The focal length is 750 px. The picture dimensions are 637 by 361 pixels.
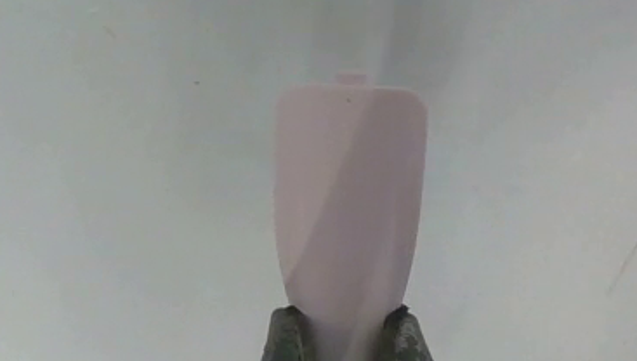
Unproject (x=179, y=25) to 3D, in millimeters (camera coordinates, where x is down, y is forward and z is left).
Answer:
(-34, 173, 31)

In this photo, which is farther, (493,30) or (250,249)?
(250,249)

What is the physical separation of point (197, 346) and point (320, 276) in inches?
3.02

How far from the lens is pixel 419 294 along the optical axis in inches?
7.27

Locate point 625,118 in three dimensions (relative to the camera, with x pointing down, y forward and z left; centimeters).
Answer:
(-1.3, 16.2, -6.8)

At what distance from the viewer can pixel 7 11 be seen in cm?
17.8

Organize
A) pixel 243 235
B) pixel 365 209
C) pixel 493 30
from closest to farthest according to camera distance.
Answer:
pixel 365 209 < pixel 493 30 < pixel 243 235

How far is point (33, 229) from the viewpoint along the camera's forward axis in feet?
0.645

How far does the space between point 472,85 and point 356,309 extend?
0.060 m

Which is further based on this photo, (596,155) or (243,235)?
(243,235)

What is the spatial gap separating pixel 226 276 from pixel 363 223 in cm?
6.8

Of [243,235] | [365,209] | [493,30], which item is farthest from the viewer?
[243,235]

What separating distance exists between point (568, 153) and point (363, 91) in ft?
0.205

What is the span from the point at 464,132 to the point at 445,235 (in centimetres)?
2.6

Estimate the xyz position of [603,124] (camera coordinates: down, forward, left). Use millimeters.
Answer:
(-12, 164, -63)

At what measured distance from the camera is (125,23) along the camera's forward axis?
174mm

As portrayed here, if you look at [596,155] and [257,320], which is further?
[257,320]

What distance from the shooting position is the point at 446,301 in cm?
18.4

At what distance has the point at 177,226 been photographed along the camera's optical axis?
19.0 centimetres

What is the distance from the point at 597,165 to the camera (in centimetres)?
16.7

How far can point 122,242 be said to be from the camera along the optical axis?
19.4 centimetres

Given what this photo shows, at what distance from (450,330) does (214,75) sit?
0.085 m

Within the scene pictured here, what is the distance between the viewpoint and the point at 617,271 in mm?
174
